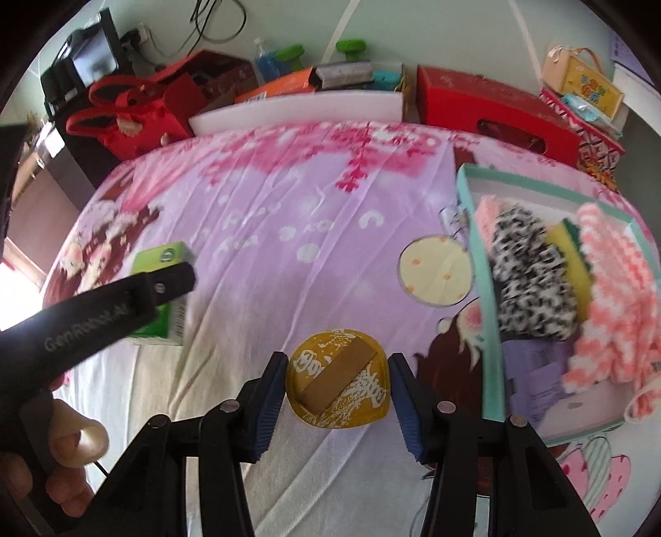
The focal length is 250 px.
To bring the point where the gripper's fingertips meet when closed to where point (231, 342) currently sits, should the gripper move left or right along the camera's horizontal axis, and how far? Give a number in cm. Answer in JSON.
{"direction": "left", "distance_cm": 7.5}

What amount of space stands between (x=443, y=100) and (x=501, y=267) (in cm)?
35.9

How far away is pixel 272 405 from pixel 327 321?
8.6 centimetres

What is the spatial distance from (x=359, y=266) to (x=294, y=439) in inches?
5.04

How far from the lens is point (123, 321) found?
6.1cm

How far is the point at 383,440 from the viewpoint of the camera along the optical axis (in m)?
0.128

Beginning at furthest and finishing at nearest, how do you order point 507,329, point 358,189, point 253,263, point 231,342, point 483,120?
point 483,120
point 358,189
point 253,263
point 231,342
point 507,329

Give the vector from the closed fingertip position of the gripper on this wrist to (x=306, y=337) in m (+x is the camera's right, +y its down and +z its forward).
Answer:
(-0.019, -0.007, 0.035)

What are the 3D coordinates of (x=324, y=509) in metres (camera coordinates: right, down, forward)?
(-0.006, 0.129, 0.109)

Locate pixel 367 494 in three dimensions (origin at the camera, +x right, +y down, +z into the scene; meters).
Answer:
(0.019, 0.117, 0.112)

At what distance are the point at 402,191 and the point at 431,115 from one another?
9.59 inches

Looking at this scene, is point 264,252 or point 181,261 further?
point 264,252

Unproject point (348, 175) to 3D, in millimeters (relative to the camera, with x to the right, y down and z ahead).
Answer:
(15, -120, 243)

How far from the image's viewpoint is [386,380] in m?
0.110

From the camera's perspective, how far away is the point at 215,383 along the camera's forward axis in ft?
0.506

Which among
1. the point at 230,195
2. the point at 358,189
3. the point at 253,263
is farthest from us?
the point at 230,195

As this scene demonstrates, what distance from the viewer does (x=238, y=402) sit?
0.077 m

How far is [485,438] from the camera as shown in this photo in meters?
0.061

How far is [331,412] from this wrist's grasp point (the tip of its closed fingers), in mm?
31

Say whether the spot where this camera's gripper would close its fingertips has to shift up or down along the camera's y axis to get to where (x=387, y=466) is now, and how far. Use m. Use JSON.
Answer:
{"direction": "down", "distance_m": 0.064}

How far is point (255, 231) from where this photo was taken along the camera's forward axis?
0.722 ft

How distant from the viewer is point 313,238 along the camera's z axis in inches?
8.13

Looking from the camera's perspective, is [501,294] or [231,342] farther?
[231,342]

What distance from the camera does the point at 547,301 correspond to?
94mm

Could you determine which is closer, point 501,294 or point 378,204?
point 501,294

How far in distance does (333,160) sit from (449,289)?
0.191 m

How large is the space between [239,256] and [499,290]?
0.200 metres
